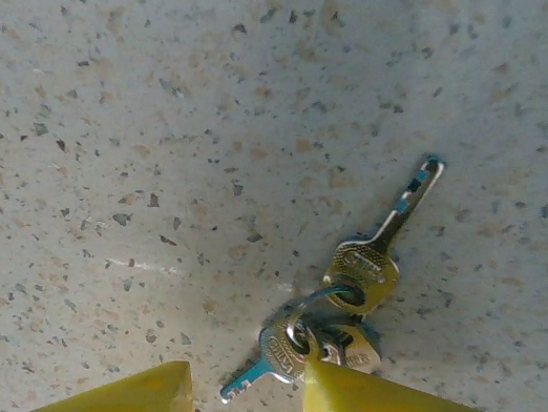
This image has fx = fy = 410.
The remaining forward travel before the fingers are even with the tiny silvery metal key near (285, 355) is 0.8 centimeters.
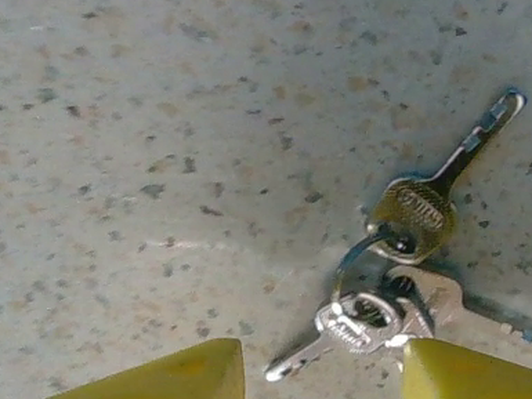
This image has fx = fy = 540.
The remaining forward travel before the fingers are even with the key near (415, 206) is 1.6 centimeters.
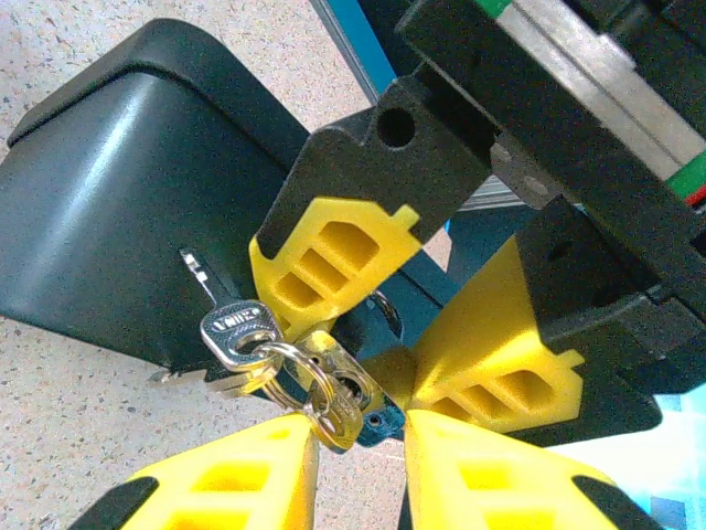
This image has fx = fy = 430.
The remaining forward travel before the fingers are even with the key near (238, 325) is 1.1 centimeters.
